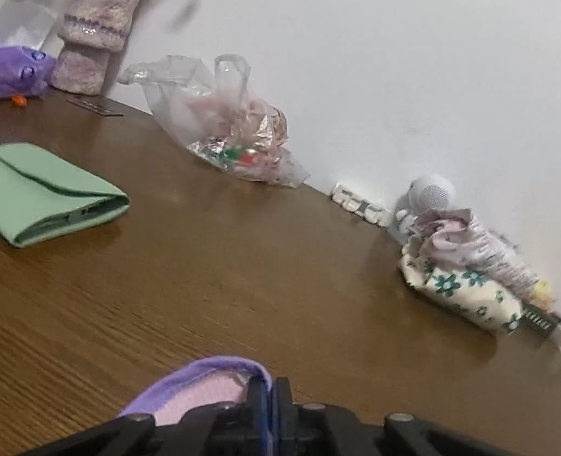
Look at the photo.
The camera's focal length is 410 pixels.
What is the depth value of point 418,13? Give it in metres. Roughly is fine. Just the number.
0.62

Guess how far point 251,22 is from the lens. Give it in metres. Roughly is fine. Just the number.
0.68

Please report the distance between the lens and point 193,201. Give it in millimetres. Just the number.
408

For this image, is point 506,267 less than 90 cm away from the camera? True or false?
True

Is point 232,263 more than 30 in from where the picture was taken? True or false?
False

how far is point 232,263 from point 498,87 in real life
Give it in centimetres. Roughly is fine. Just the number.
59

